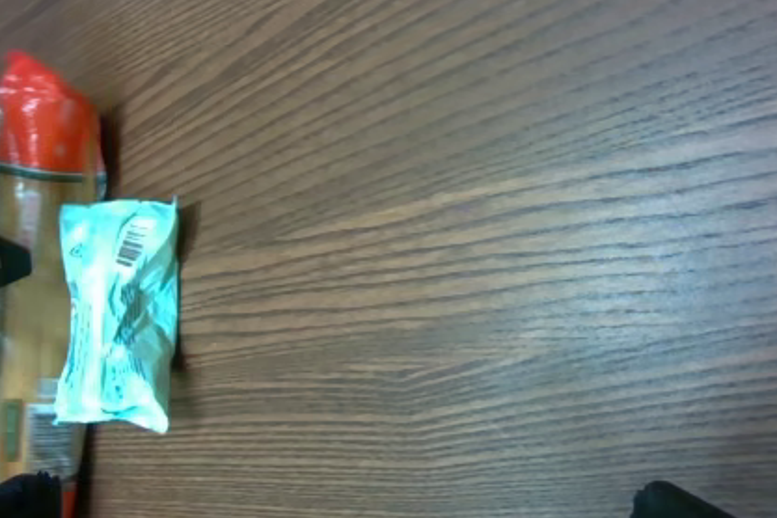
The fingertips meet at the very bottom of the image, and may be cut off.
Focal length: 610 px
Input: Tell me the gap between the fingertips and the printed barcode seen at x=133, y=241.
Output: about 25.3cm
